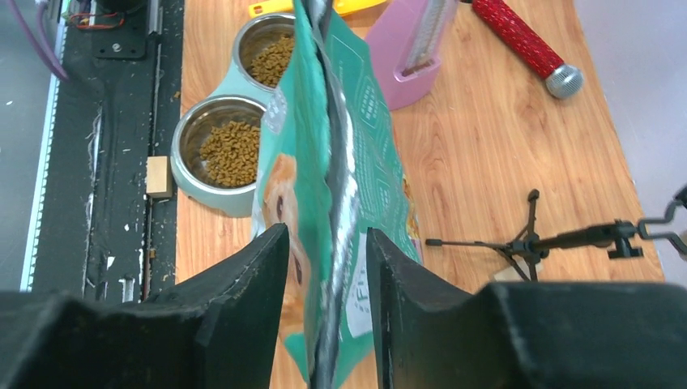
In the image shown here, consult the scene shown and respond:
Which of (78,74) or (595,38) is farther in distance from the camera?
(595,38)

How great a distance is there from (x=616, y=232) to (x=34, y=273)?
0.617m

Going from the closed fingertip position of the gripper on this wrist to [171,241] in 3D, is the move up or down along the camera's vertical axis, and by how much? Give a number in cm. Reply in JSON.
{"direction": "down", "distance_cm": 4.6}

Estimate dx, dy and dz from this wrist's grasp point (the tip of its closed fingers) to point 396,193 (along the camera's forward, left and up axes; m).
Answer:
(0.131, -0.051, 0.017)

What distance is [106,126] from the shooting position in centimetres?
46.3

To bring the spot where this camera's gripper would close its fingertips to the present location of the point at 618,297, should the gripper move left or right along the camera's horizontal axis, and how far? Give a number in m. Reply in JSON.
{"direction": "right", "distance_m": 0.033}

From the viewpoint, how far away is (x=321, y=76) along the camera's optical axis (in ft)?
0.435

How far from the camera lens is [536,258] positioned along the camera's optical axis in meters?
0.431

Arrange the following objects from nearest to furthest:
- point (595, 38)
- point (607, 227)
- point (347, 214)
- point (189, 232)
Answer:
point (347, 214)
point (607, 227)
point (189, 232)
point (595, 38)

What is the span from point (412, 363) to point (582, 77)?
0.653 metres

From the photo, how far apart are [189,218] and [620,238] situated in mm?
470

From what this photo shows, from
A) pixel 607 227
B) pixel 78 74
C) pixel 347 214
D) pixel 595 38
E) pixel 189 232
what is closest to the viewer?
pixel 347 214

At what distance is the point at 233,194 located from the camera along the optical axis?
1.357ft

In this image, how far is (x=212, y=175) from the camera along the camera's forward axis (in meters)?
0.451

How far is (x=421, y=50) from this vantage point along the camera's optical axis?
1.498ft

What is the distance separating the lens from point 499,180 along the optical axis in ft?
1.740

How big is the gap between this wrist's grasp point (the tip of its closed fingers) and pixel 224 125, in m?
0.367

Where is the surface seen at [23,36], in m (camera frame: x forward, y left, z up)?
(0.480, 0.440, 0.216)

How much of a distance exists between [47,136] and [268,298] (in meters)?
0.504

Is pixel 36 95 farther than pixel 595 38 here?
No

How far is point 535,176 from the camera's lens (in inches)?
21.34

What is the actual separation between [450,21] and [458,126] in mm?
166

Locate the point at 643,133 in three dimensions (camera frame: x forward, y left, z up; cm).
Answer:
(54.7, -48.2, 9.4)

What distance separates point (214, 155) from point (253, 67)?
14.5 centimetres

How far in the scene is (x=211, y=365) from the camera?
6.3 cm

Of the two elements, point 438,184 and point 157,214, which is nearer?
point 157,214

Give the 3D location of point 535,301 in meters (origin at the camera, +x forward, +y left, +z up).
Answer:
(0.033, -0.019, -0.011)
